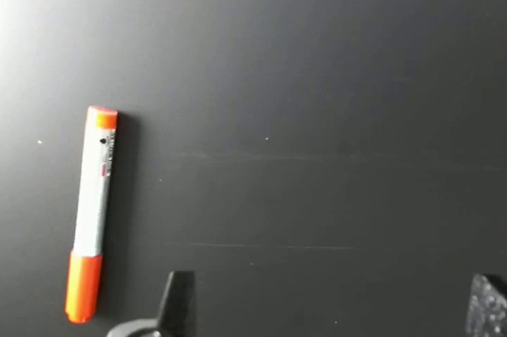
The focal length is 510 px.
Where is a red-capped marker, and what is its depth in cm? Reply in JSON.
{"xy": [92, 203], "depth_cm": 31.7}
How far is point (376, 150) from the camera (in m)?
0.301
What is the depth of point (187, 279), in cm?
15.0
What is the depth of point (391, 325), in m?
0.339
